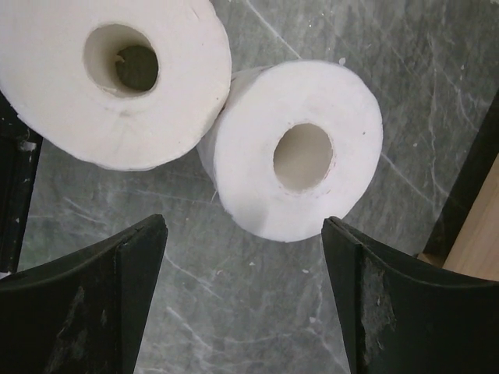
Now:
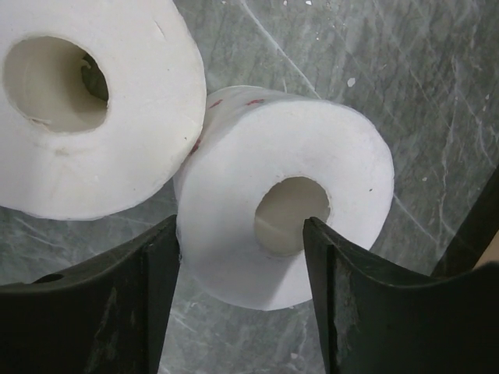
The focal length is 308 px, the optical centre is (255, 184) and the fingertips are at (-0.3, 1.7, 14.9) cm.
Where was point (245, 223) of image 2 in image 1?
[266, 163]
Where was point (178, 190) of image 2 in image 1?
[207, 150]
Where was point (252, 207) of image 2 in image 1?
[271, 149]
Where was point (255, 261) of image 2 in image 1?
[277, 197]
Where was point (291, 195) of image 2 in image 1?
[300, 143]
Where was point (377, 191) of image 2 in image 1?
[369, 134]
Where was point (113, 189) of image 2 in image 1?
[163, 142]
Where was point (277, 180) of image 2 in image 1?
[288, 126]
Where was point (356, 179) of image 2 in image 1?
[351, 124]
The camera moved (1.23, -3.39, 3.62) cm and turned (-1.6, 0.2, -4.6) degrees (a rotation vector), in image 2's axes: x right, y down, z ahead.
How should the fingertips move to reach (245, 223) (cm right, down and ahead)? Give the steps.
Same point in image 1: (266, 163)
Lens distortion: small
Without the rotation = (266, 163) rotated by (1.6, -0.2, 4.6) degrees = (267, 155)
Disparity in y = 155 - 223 = -68 px
Pixels from centre = 155 - 184 = -29 px
Depth = (focal length * move down - pixels from centre * move ahead) / disparity = (308 * (-3.39) - (-29) * 3.62) / (-68) = (-1044.12 - (-104.98)) / (-68) = -939.14 / (-68) = 13.8 cm
Right of the camera = (x - centre x) * depth / focal length = (245 - 255) * 13.8 / 308 = -0.4 cm
Down from the camera = (y - centre y) * depth / focal length = (223 - 184) * 13.8 / 308 = 1.7 cm
From the fingertips = (right, down, depth) - fingertips = (-0.4, 1.7, 13.8) - (-0.3, 1.7, 14.9) = (-0.1, 0.0, -1.1) cm
Between the fingers? yes
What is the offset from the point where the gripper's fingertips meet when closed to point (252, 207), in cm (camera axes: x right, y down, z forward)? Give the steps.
Same point in image 1: (271, 149)
Lens distortion: small
Without the rotation = (271, 149) rotated by (1.6, -0.2, 4.6) degrees = (273, 142)
Disparity in y = 142 - 207 = -65 px
Pixels from centre = 142 - 184 = -42 px
Depth = (focal length * move down - pixels from centre * move ahead) / disparity = (308 * (-3.39) - (-42) * 3.62) / (-65) = (-1044.12 - (-152.04)) / (-65) = -892.08 / (-65) = 13.7 cm
Right of the camera = (x - centre x) * depth / focal length = (252 - 255) * 13.7 / 308 = -0.1 cm
Down from the camera = (y - centre y) * depth / focal length = (207 - 184) * 13.7 / 308 = 1.0 cm
From the fingertips = (right, down, depth) - fingertips = (-0.1, 1.0, 13.7) - (-0.3, 1.7, 14.9) = (0.2, -0.7, -1.2) cm
Between the fingers? maybe
